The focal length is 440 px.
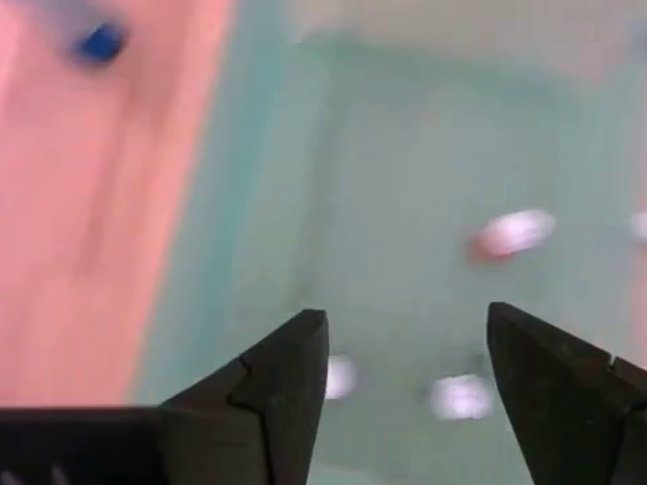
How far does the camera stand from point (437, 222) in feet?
0.757

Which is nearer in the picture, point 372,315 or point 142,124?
point 372,315

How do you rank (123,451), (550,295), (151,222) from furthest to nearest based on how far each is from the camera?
(151,222)
(550,295)
(123,451)

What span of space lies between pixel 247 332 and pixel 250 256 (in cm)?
3.9

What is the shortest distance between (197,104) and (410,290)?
0.156 m

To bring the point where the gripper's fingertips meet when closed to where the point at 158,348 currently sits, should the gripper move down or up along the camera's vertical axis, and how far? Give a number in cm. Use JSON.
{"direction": "down", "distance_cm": 3.4}

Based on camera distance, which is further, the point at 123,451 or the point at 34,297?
the point at 34,297

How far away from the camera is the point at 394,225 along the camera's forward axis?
9.13 inches

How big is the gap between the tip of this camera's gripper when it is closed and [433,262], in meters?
0.126

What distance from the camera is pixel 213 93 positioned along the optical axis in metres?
0.252

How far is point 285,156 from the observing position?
0.243 m

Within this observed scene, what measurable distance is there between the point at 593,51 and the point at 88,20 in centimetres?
28.0

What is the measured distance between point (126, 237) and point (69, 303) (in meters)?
0.043

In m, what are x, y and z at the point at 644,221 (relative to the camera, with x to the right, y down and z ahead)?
(0.177, -0.012, 0.222)

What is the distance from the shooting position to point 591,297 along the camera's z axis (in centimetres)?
21.8

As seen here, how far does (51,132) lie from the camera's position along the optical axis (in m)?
0.253

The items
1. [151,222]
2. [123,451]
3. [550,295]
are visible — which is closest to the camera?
[123,451]

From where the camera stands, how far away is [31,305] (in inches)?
9.34

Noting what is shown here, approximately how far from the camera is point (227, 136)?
0.809 feet

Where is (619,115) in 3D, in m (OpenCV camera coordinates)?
(0.171, -0.074, 0.235)

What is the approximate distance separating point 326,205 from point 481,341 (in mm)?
109

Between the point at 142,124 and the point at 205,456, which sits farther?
the point at 142,124

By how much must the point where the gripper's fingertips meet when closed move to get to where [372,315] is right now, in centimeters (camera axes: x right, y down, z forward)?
(0.4, 1.9, 11.7)

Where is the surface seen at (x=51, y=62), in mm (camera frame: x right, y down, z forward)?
(-152, -102, 261)

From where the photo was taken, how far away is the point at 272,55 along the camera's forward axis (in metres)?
0.254

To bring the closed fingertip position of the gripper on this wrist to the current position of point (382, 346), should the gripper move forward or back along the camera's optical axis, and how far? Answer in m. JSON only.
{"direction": "forward", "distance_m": 0.114}

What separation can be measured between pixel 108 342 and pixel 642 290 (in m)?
0.281
